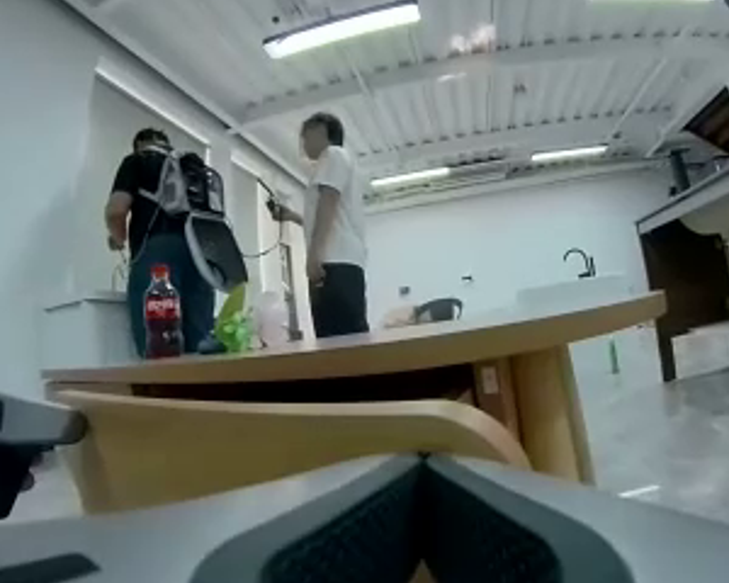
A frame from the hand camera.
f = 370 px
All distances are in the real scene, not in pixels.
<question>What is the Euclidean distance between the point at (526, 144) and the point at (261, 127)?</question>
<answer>352.3 cm</answer>
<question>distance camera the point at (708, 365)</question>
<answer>130.7 cm</answer>
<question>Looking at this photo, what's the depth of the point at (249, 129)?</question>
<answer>395.4 cm</answer>
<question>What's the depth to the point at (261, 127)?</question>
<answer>416.7 cm</answer>
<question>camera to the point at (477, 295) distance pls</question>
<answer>518.3 cm</answer>
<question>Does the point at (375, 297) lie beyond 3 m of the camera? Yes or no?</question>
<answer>Yes</answer>
